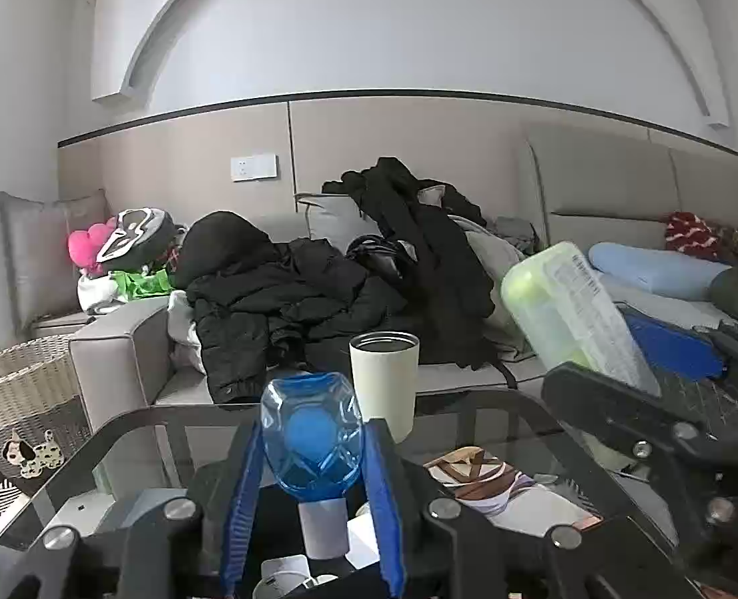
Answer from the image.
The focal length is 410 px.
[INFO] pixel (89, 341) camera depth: 0.751 m
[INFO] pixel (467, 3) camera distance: 1.447 m
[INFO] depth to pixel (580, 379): 0.114 m
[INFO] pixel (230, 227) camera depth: 1.156 m
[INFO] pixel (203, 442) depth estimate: 0.543 m
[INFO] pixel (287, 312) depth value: 1.026 m
